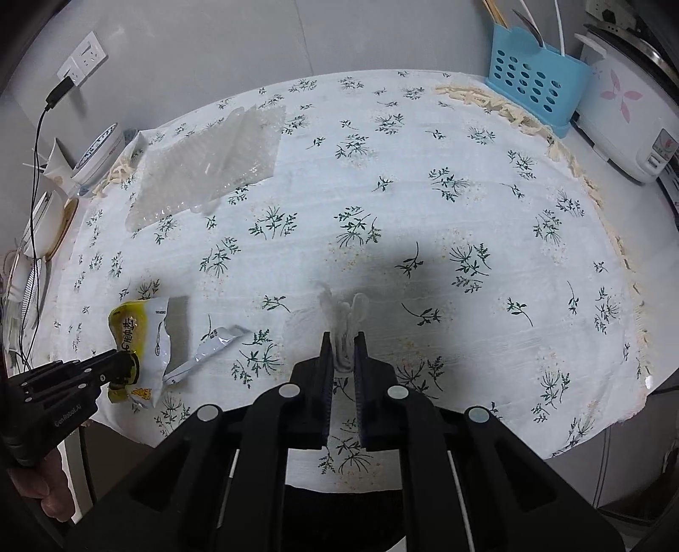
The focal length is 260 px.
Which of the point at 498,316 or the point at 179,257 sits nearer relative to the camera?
the point at 498,316

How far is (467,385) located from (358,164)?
22.0 cm

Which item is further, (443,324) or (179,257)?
(179,257)

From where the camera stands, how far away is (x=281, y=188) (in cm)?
24.6

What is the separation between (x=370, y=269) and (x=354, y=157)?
0.130 metres

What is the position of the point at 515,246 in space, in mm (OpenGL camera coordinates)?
(147, 26, -191)

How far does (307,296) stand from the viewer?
197 millimetres

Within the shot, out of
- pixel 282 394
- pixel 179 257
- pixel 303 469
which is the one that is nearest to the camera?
pixel 282 394

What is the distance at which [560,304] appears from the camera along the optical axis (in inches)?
6.51

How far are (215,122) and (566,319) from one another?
1.716 feet

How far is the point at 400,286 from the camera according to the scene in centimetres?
19.1

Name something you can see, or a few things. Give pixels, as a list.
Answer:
- blue perforated holder (535, 72)
- crumpled white tissue (346, 323)
- white rice cooker (628, 115)

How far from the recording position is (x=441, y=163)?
0.237 meters

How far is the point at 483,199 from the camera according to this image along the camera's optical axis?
21.4 centimetres

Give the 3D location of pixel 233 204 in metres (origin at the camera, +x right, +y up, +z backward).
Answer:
(-0.117, 0.075, -0.247)

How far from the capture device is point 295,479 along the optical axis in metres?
0.141

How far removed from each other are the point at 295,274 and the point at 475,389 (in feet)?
0.528

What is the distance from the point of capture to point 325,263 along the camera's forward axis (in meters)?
0.207
